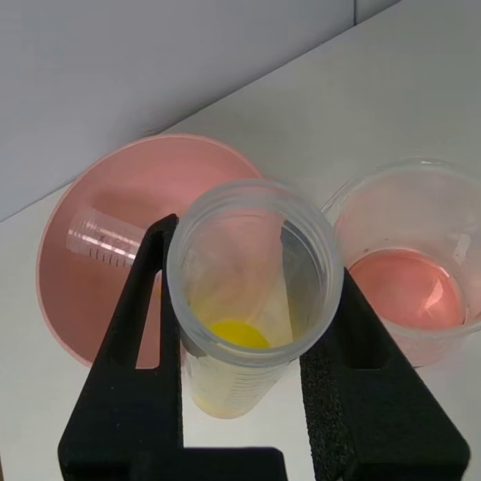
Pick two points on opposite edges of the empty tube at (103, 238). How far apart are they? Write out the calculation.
True span ≈ 2.9 cm
Opposite edges: (95, 259), (112, 217)
Apparent span = sqrt((112 - 95)^2 + (259 - 217)^2) = 45 px
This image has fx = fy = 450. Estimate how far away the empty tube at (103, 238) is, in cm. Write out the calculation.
Depth = focal length * true span / apparent span = 450 * 2.9 / 45 = 29.0 cm
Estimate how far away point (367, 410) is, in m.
0.070
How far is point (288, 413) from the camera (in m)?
0.276
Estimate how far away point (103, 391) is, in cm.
7.4
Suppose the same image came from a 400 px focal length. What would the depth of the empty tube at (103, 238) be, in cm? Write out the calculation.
Depth = focal length * true span / apparent span = 400 * 2.9 / 45 = 25.8 cm
